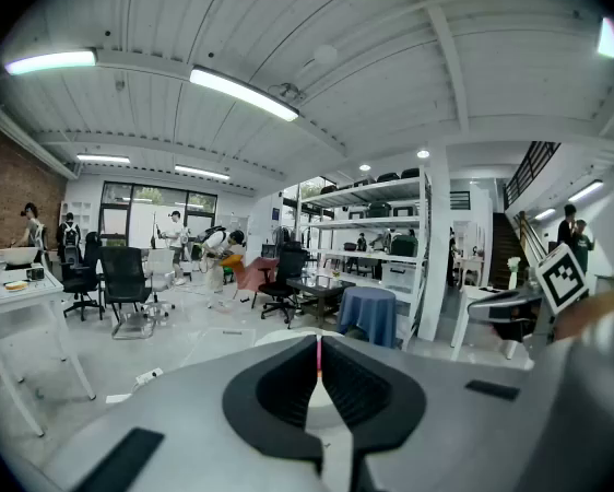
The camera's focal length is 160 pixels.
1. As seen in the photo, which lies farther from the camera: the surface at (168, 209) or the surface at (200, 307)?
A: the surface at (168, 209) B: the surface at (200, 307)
A
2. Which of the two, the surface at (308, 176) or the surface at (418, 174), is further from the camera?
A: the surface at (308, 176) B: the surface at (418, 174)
A
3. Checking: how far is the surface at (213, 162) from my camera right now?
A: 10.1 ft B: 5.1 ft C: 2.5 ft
A
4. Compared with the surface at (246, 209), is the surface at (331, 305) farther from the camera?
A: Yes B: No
B
